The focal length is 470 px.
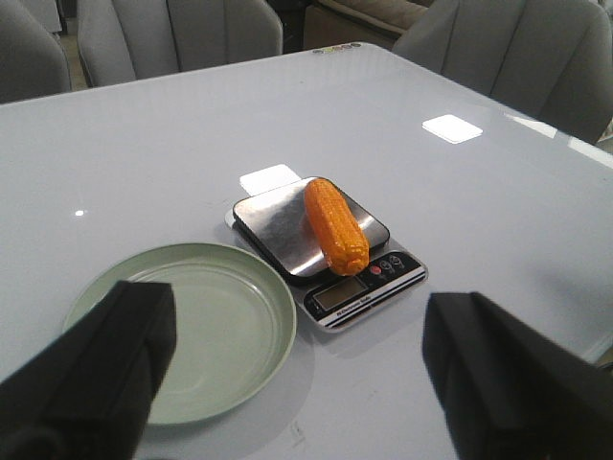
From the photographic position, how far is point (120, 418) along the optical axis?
75 mm

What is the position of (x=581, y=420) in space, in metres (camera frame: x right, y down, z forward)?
(0.039, 0.030, 0.067)

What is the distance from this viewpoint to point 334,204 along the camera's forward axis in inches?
19.11

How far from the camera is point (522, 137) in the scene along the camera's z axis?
814 mm

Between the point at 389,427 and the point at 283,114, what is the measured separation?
1.809ft

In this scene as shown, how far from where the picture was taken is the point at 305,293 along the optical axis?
45.5 cm

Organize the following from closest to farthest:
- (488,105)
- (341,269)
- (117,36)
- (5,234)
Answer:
(341,269)
(5,234)
(488,105)
(117,36)

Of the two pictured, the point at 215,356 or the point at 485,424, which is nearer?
the point at 485,424

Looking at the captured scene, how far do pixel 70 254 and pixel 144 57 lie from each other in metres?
0.748

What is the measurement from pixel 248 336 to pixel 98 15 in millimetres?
867

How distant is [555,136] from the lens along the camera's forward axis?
825 millimetres

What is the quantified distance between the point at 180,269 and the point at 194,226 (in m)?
0.084

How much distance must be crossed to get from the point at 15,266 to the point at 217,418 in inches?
10.79

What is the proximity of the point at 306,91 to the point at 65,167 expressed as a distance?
0.442 m

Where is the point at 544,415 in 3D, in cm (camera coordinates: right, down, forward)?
(3.7, 3.2, 7.4)

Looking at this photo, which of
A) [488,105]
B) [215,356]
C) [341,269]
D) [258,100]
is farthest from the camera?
[488,105]

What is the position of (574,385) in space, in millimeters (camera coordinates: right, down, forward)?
(40, 27, 71)

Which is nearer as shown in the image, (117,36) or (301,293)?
(301,293)

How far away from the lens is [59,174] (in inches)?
24.32

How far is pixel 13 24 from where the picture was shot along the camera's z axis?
89.9 cm

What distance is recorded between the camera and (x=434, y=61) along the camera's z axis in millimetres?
1124

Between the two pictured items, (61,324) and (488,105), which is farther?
(488,105)

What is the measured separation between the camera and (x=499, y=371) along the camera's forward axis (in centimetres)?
8.3
